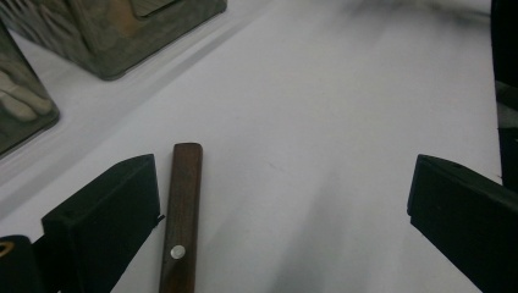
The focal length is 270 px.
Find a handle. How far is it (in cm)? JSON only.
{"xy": [181, 220], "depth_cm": 12.2}
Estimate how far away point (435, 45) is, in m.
0.271
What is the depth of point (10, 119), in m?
0.136
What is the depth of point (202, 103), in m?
0.184
